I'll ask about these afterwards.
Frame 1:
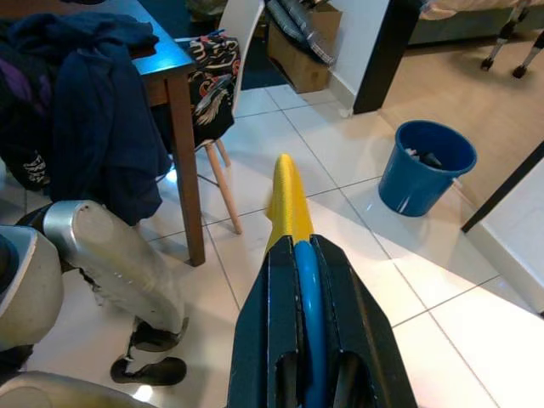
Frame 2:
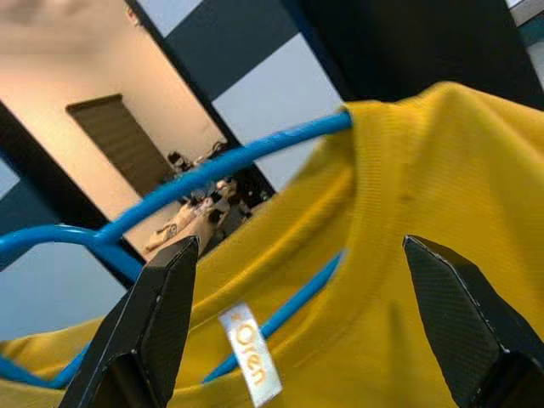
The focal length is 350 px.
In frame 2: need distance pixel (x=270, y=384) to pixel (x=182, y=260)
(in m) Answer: 0.071
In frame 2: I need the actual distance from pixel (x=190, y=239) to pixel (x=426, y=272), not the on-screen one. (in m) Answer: 0.073
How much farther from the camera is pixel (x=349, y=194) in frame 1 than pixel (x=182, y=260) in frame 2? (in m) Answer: 1.277
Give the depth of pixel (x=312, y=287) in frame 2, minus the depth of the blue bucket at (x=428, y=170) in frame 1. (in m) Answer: -0.979
